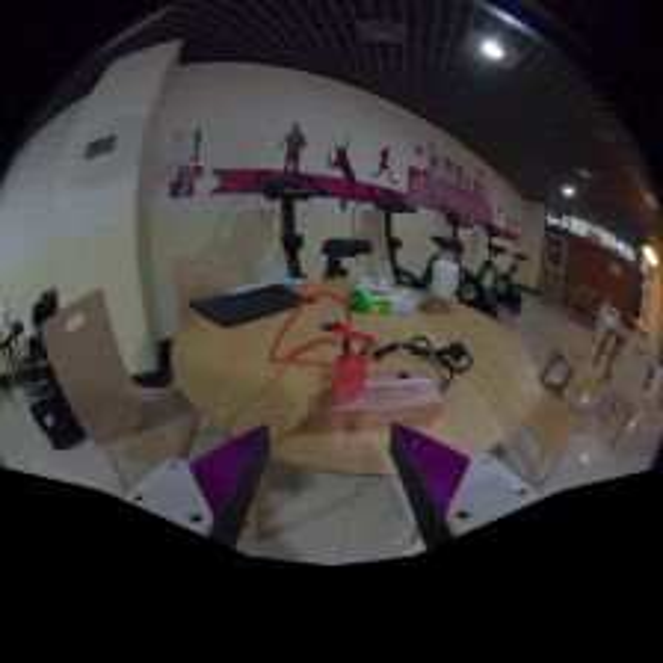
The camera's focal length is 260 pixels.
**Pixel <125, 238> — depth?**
About 107.4 centimeters.

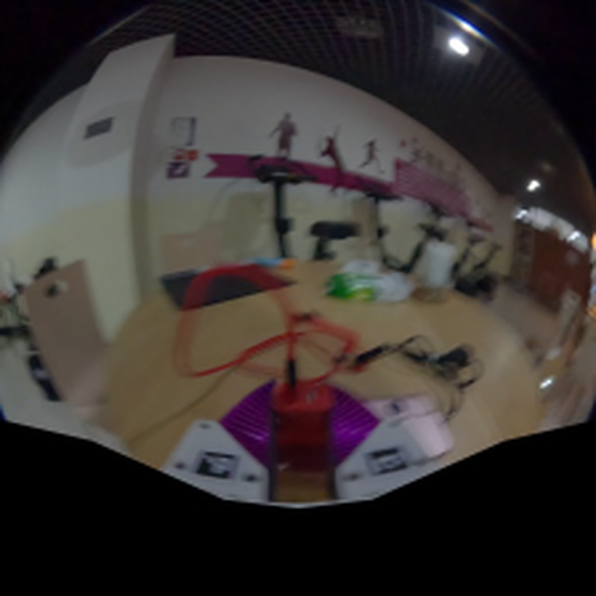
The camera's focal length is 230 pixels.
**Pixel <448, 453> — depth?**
About 15.2 centimeters.

